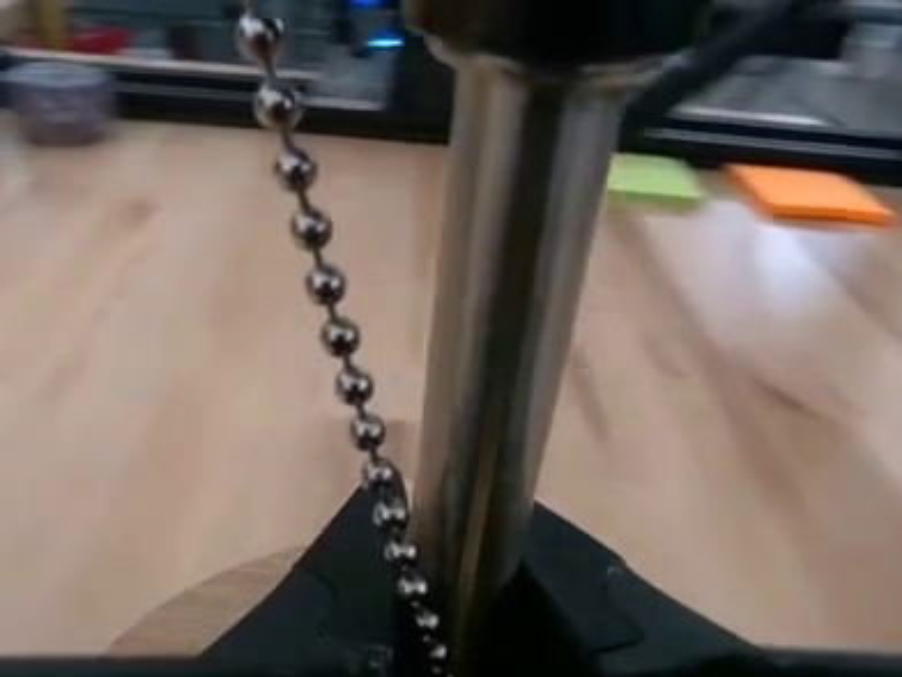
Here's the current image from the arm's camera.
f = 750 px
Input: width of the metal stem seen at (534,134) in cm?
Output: The width across the metal stem seen at (534,134) works out to 1.1 centimetres.
